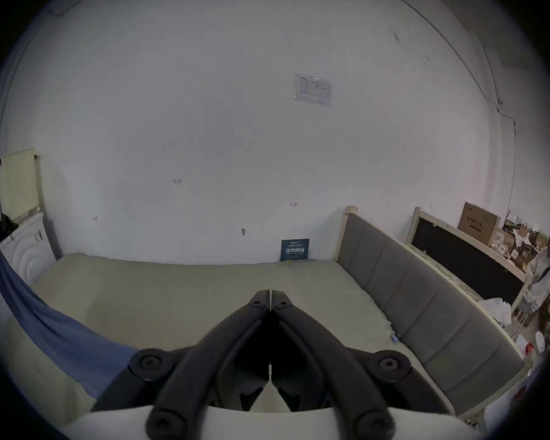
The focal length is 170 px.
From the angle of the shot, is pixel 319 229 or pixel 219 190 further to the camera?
pixel 319 229

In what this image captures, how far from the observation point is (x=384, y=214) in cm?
112.7

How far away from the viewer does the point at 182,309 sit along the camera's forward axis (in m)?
0.594

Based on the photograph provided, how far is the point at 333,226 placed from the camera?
1.054 meters

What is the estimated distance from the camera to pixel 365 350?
1.461ft

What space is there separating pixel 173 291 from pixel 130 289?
0.784 ft

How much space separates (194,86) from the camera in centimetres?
61.0

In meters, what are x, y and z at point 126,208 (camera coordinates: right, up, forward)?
(-0.822, 0.057, 0.737)

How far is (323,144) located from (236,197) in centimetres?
53.5

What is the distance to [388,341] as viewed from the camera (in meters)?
0.450

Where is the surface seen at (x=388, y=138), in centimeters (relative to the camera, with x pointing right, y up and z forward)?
(75.3, 53.1, 91.0)

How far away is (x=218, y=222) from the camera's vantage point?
34.94 inches

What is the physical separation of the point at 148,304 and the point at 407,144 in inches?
71.46

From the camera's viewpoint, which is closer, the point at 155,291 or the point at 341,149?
the point at 155,291

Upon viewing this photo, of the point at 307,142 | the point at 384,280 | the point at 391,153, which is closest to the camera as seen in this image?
the point at 384,280

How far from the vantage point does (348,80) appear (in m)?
0.727

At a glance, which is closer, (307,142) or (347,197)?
(307,142)

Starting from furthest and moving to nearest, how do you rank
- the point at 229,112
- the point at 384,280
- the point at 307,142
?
the point at 307,142, the point at 229,112, the point at 384,280

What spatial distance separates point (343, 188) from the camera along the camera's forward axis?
0.973 meters

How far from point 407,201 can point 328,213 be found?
76.9 cm

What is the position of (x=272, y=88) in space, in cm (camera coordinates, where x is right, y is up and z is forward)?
(-1.3, 64.3, 69.2)

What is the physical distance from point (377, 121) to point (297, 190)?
2.285 feet

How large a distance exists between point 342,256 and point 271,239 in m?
0.432
